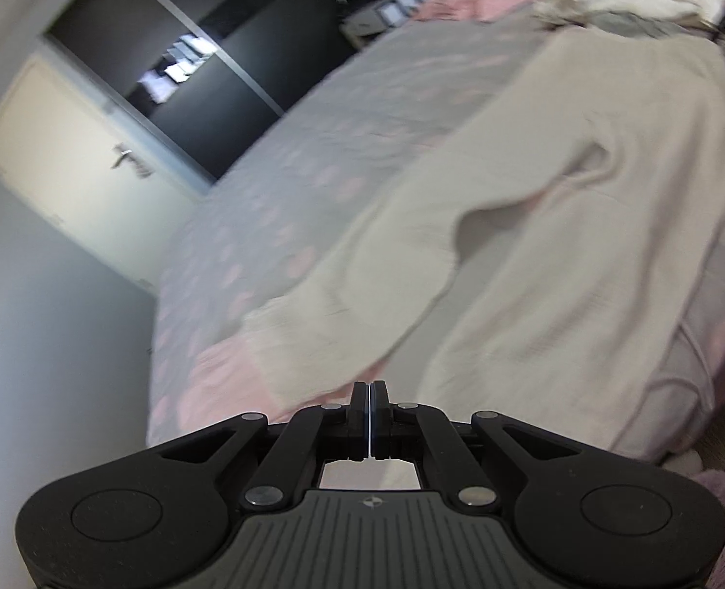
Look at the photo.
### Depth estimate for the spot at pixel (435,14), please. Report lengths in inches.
46.2

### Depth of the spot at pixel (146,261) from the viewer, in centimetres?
241.0

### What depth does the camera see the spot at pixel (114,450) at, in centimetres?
130.5

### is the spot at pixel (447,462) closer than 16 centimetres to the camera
yes

